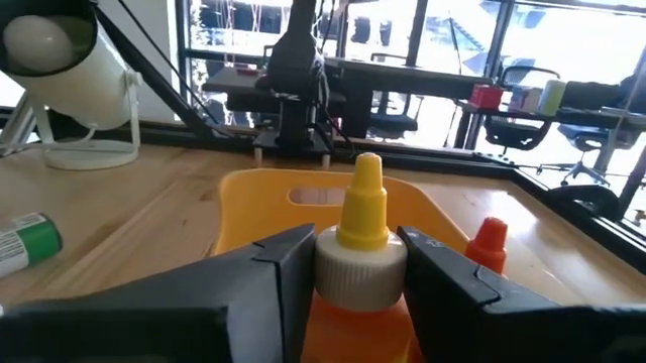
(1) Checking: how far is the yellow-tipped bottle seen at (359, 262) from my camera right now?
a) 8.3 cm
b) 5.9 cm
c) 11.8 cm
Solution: a
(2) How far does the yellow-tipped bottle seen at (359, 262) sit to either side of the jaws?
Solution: 0.3 cm to the left.
